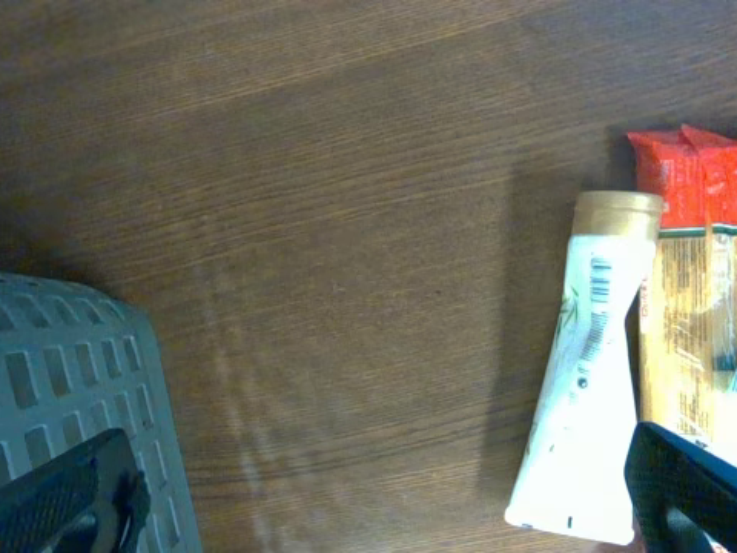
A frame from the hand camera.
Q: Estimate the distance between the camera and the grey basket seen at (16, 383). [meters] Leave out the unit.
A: 0.217
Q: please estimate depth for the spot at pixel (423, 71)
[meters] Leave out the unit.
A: 0.341
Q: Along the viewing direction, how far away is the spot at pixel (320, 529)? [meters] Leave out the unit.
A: 0.349
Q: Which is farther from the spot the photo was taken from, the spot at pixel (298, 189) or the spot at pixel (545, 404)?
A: spot at pixel (298, 189)
